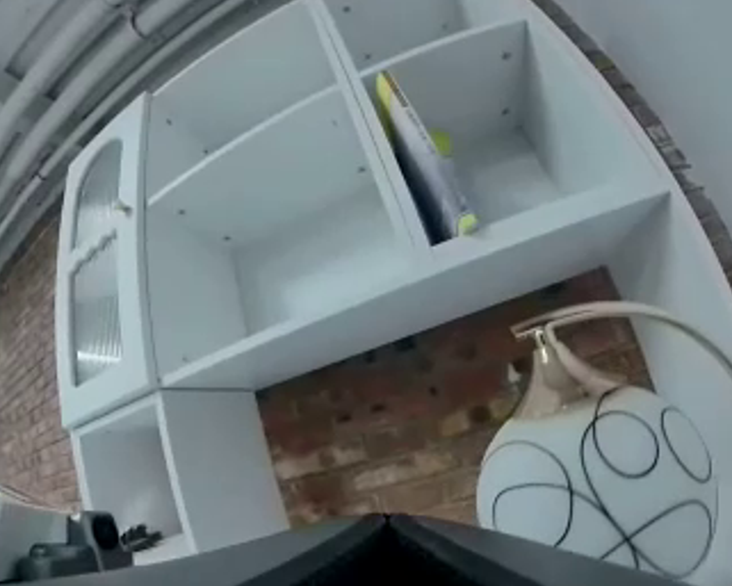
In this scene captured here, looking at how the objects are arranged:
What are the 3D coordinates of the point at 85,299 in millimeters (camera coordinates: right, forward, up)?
(-531, 565, 0)

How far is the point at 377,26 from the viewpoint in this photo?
0.665 m

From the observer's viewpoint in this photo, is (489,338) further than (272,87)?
No

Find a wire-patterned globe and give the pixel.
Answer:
(630, 468)

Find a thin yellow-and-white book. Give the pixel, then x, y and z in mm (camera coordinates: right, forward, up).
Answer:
[423, 160], at (66, 399, 158)

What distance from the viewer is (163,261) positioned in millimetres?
560

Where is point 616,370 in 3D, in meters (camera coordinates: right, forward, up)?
(0.439, 0.508, -0.127)

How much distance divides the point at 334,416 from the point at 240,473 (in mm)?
215

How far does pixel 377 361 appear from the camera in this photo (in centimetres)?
66.5

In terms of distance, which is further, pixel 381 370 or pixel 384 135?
pixel 381 370

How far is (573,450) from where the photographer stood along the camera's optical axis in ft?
0.406

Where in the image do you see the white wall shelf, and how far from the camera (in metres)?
(347, 318), 0.413 metres

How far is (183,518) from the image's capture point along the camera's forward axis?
1.271 ft

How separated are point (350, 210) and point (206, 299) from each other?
12.93 inches

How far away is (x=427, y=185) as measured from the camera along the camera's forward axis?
404 mm

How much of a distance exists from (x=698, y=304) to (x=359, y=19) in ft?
2.572

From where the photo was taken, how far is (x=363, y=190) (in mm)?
699

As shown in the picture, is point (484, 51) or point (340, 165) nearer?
point (484, 51)

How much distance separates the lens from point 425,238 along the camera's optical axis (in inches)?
14.60

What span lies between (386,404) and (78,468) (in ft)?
1.973
